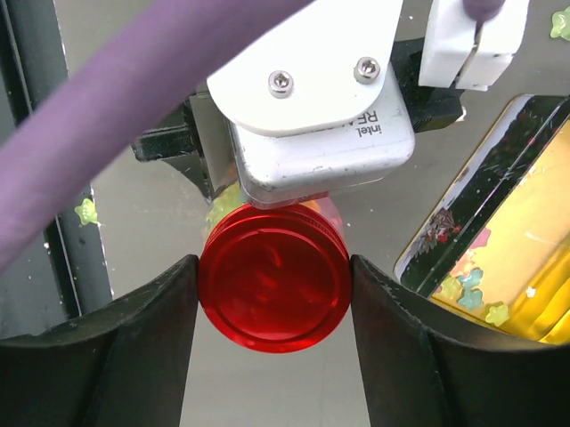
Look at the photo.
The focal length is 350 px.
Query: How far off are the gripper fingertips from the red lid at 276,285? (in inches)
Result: 0.5
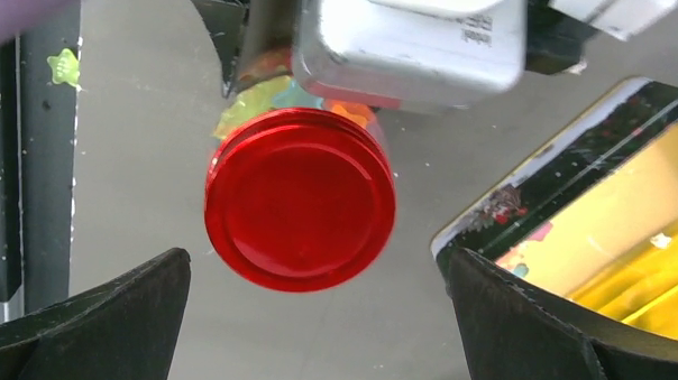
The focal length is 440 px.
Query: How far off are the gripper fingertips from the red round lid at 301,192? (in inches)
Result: 1.0
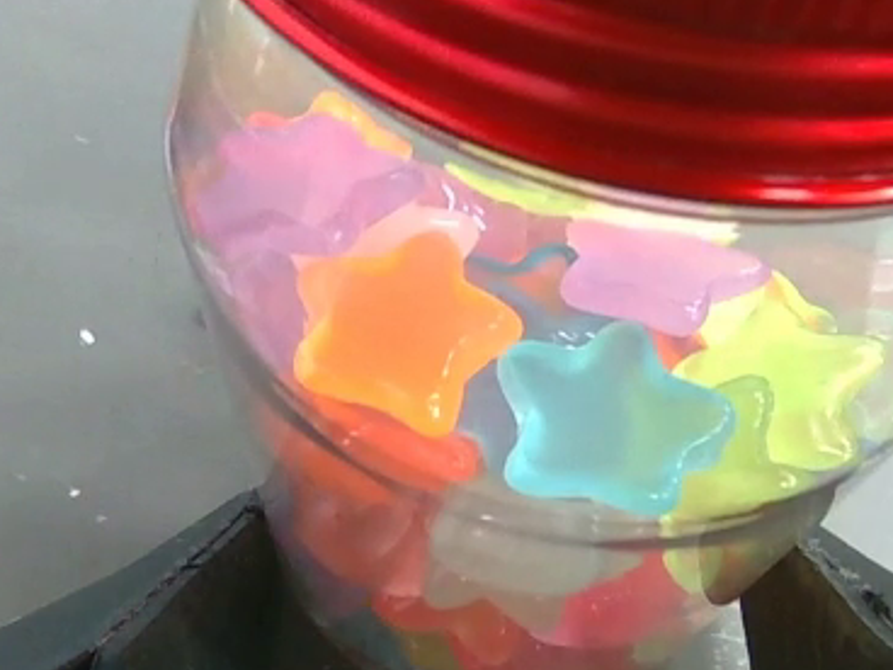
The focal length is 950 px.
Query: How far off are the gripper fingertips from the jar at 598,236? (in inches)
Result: 3.1
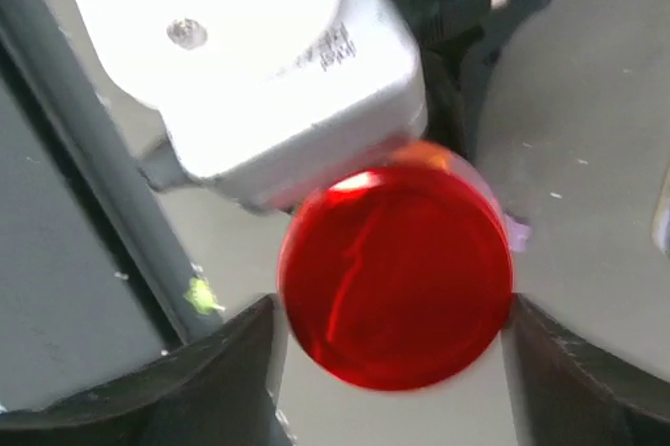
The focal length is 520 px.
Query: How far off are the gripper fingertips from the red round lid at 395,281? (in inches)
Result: 0.7
